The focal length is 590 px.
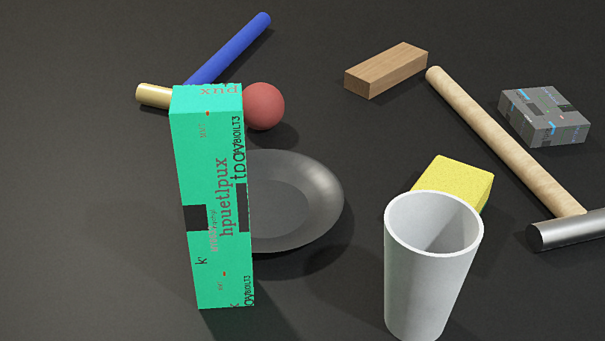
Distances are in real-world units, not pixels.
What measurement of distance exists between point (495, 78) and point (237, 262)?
0.514 m

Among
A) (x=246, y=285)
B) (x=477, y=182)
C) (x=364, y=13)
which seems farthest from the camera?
(x=364, y=13)

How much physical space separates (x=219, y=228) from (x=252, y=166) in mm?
199

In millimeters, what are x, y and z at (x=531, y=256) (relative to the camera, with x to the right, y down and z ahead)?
(214, 80, 557)

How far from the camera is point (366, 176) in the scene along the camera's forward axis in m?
0.648

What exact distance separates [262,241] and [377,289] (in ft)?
0.380

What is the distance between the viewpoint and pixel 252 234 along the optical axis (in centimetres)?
57.0

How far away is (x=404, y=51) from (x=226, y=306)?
476 millimetres

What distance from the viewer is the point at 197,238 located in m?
0.452

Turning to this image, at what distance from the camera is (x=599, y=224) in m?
0.558

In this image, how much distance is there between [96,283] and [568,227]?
43.4 centimetres

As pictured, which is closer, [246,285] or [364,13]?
[246,285]

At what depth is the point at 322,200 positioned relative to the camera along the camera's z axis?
60.0cm

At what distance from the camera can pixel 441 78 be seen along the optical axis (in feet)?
2.533

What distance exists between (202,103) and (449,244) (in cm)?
22.4

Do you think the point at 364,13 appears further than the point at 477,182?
Yes

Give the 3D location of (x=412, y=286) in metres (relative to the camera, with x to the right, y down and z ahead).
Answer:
(0.080, 0.084, 0.430)

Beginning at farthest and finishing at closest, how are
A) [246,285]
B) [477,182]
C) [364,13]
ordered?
[364,13], [477,182], [246,285]

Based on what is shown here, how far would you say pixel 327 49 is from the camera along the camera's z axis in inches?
34.91

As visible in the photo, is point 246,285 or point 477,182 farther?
point 477,182

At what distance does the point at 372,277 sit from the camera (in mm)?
534

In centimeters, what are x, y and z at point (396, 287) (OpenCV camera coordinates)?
(7.1, 8.7, 44.3)

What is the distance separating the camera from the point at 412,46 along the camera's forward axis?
0.838 m
